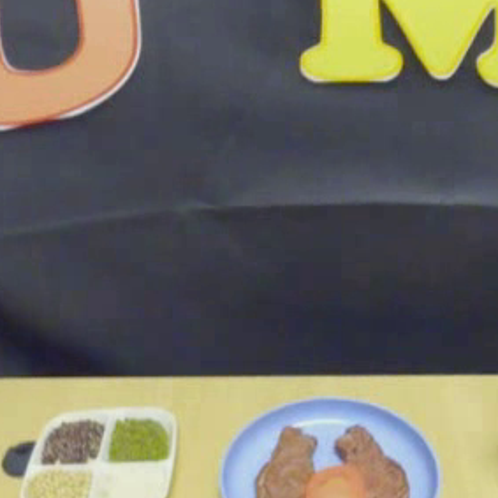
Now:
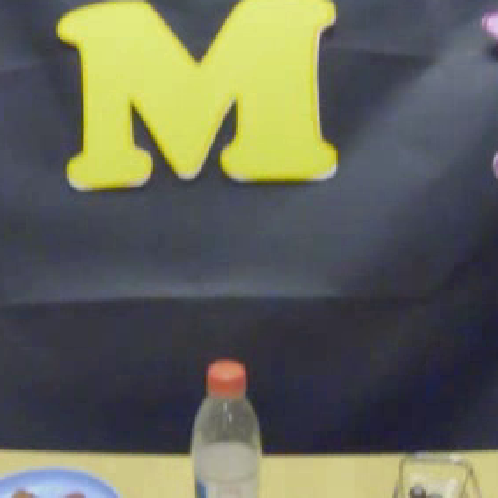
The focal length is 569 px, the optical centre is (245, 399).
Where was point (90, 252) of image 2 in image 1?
[323, 153]
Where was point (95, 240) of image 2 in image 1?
[330, 140]
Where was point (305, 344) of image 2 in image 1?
out of view
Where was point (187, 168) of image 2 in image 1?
[441, 68]
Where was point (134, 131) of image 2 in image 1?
[383, 25]
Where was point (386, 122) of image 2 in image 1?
out of view
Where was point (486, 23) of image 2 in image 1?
out of view
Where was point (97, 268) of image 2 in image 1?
[340, 170]
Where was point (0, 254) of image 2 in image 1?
[220, 152]
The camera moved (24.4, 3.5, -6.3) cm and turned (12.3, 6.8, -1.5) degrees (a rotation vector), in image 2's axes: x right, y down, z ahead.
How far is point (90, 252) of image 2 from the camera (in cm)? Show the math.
In image 1: (323, 153)
Lens distortion: too large to triangulate
Estimated depth ≈ 72.7 cm
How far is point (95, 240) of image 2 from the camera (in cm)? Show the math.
In image 1: (330, 140)
Lens distortion: too large to triangulate
Estimated depth ≈ 71.9 cm
